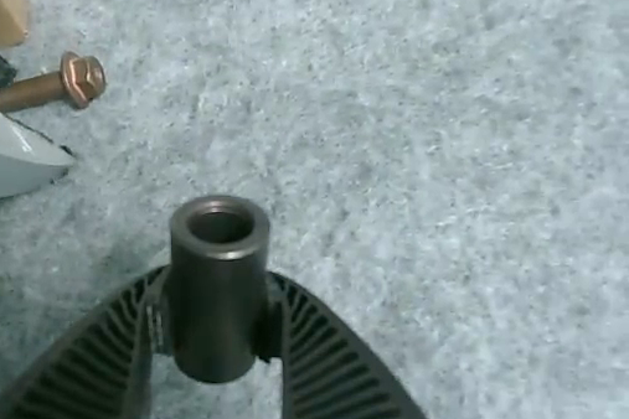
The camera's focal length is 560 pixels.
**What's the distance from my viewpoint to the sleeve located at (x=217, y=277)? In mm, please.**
Close to 104 mm.

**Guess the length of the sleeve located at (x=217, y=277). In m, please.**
I make the sleeve located at (x=217, y=277) about 0.040 m.

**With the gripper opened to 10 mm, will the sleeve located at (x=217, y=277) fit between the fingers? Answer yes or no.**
no

